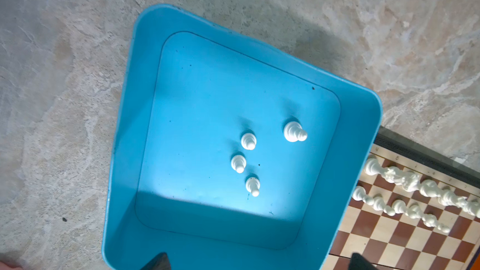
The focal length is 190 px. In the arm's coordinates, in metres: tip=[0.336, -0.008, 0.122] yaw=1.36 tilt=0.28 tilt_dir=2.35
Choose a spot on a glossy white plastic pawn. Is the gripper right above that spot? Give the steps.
Glossy white plastic pawn: at (252, 182)
Where the gripper would land: (240, 180)
Error right in the picture ≈ 0.012 m
Error up in the picture ≈ -0.002 m
Picture right, in the arm's axes = (cos(yaw), sin(yaw)) = (cos(1.36), sin(1.36)) = (0.209, 0.978)
Picture up, in the arm's axes = (-sin(yaw), cos(yaw)) = (-0.978, 0.209)
Move = error right × picture right + error up × picture up = 0.012 × (0.209, 0.978) + (-0.002) × (-0.978, 0.209) = (0.004, 0.011) m
New position = tip + move = (0.336, -0.008) + (0.004, 0.011) = (0.340, 0.003) m
Distance to move = √(0.004² + 0.011²) = 0.012 m
Lined up (within 0.02 m)? 0.012 < 0.02, so yes
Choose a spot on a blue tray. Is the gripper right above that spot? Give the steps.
Blue tray: at (211, 85)
Where the gripper would land: (240, 180)
Error right in the picture ≈ -0.025 m
Error up in the picture ≈ 0.089 m
Picture right, in the arm's axes = (cos(yaw), sin(yaw)) = (cos(1.36), sin(1.36)) = (0.209, 0.978)
Picture up, in the arm's axes = (-sin(yaw), cos(yaw)) = (-0.978, 0.209)
Move = error right × picture right + error up × picture up = -0.025 × (0.209, 0.978) + 0.089 × (-0.978, 0.209) = (-0.092, -0.006) m
New position = tip + move = (0.336, -0.008) + (-0.092, -0.006) = (0.244, -0.014) m
Distance to move = √((-0.092)² + (-0.006)²) = 0.092 m
Lined up (within 0.02 m)? 0.092 ≥ 0.02, so no
